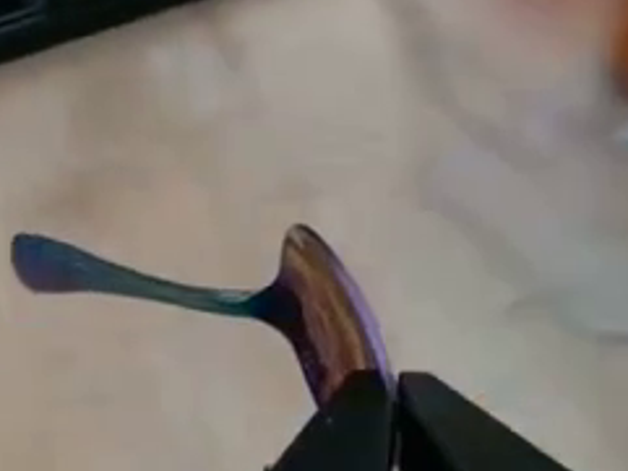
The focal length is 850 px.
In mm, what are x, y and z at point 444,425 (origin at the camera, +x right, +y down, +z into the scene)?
(13, 19, 85)

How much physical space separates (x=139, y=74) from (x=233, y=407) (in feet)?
0.805

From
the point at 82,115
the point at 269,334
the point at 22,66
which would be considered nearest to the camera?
the point at 269,334

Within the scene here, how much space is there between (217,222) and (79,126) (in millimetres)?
121

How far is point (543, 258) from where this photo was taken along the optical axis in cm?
36.1

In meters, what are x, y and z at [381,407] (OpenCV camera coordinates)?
(0.007, 0.019, 0.091)

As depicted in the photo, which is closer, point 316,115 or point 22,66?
point 316,115

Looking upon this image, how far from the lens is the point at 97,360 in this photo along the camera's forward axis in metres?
0.354

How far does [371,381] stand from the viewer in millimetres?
101

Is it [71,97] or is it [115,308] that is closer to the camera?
[115,308]

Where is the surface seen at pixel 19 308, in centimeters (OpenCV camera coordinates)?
(-13.4, 3.3, 38.0)

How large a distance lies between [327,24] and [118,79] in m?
0.128

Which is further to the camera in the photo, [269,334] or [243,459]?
[269,334]

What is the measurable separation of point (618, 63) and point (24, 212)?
309 mm

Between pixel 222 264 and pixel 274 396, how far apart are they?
0.077m

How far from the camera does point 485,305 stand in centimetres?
34.7

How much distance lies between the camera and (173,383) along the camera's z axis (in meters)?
0.341

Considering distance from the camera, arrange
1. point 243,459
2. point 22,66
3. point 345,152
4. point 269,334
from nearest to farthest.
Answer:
point 243,459 < point 269,334 < point 345,152 < point 22,66

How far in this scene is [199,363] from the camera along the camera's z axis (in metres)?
0.346

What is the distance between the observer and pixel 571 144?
0.407m

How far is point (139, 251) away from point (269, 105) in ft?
0.383

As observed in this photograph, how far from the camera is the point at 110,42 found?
524mm

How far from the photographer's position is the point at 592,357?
12.75 inches
